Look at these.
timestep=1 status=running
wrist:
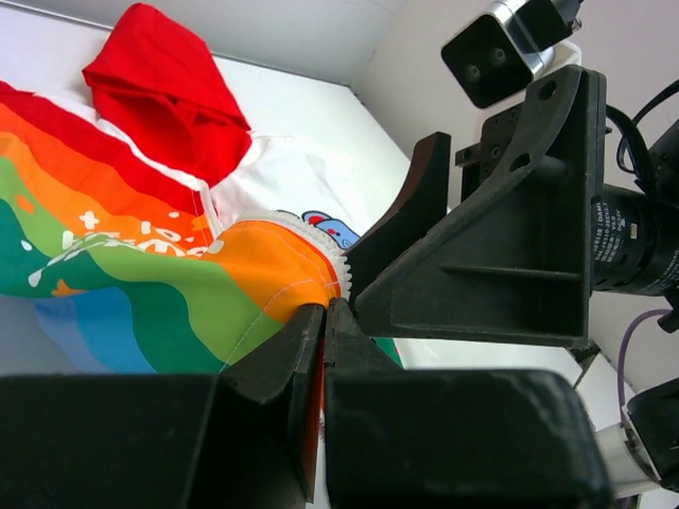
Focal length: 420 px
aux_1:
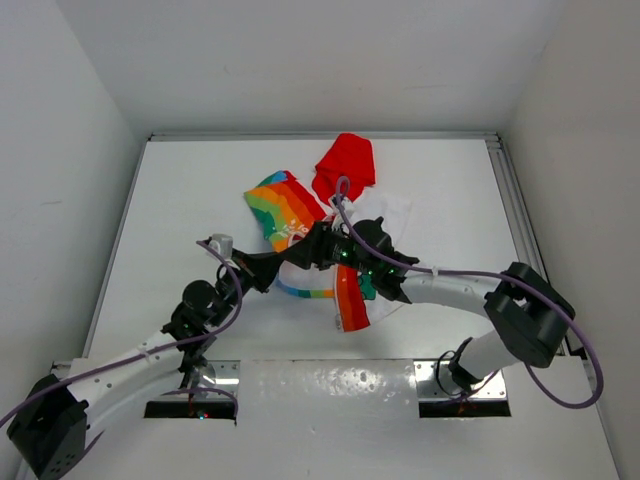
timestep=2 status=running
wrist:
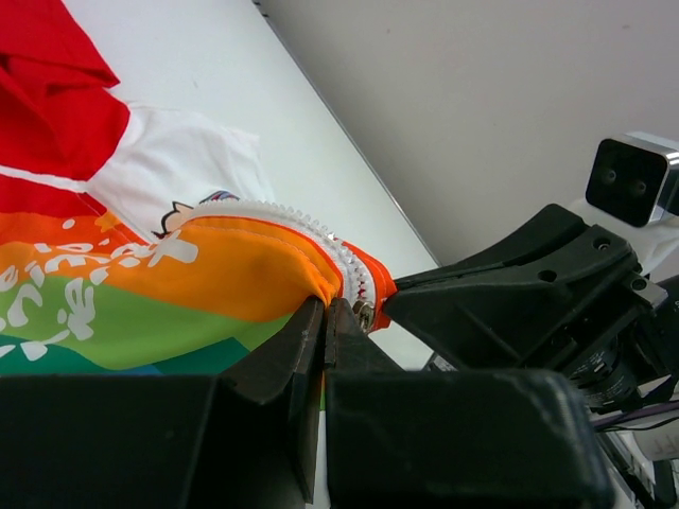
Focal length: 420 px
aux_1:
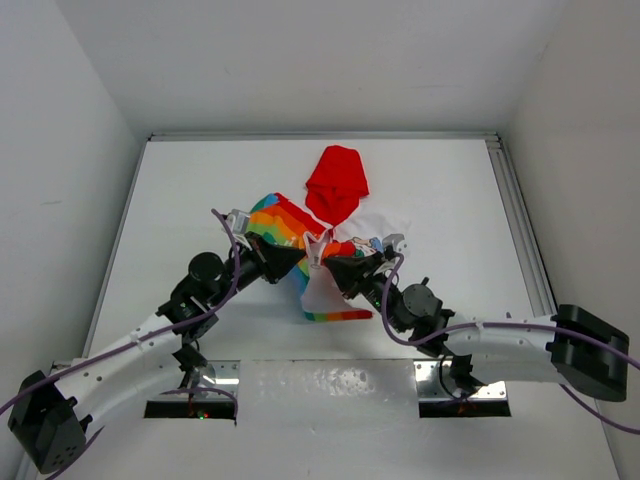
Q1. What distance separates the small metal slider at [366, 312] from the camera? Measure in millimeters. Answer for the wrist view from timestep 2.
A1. 178 millimeters.

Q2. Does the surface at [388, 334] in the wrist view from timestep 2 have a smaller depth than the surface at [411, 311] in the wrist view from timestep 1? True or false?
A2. False.

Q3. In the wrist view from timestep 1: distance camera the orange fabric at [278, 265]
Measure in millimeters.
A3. 147 millimeters.

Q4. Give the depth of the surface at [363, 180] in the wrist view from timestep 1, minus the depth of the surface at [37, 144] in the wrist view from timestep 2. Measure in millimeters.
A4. 307 millimeters.

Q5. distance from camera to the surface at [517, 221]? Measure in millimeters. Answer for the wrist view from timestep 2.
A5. 776 millimeters.

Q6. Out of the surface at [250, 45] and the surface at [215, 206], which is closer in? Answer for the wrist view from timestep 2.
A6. The surface at [215, 206].

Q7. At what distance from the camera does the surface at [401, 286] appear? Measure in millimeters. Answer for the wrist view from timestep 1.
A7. 137 millimeters.

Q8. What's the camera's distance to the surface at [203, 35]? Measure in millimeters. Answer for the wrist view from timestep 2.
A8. 616 millimeters.

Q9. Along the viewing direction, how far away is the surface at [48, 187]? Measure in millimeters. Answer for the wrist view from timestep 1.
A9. 318 millimeters.

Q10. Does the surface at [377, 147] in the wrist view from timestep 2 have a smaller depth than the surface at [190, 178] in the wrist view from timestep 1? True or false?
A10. False.

